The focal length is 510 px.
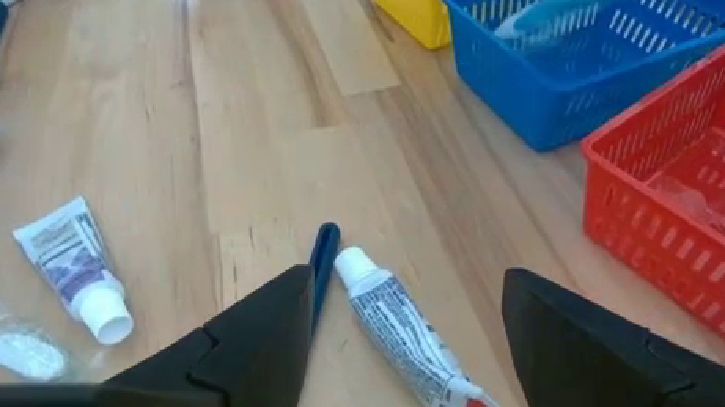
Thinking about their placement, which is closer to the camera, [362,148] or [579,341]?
[579,341]

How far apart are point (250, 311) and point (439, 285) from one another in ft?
0.545

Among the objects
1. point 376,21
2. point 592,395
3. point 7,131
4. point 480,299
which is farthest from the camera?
point 376,21

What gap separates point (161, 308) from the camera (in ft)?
0.771

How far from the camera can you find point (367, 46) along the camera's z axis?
37.1cm

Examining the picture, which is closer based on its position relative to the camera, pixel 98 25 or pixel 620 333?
pixel 620 333

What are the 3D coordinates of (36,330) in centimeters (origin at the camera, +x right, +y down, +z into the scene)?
(-14.5, 5.7, 23.0)

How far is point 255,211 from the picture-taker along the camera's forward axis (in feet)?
0.892

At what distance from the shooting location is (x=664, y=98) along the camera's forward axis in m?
0.238

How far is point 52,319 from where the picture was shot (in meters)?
0.234

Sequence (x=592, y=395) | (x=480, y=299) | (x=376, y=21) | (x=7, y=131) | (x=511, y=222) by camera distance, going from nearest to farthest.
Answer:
1. (x=592, y=395)
2. (x=480, y=299)
3. (x=511, y=222)
4. (x=7, y=131)
5. (x=376, y=21)

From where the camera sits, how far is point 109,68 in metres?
0.367

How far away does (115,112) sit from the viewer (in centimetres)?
33.2

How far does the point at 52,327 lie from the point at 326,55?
0.785 ft

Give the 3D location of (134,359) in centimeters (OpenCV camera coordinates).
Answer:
(-9.7, 6.6, 21.9)

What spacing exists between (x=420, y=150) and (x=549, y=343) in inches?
8.67

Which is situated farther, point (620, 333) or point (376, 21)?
point (376, 21)

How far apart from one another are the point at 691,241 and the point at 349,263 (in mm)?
138

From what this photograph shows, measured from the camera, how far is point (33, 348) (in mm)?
205

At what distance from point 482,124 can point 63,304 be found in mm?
238

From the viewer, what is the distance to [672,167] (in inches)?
10.93

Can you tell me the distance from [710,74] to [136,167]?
316mm

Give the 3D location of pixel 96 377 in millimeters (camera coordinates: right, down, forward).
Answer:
(-111, 73, 214)
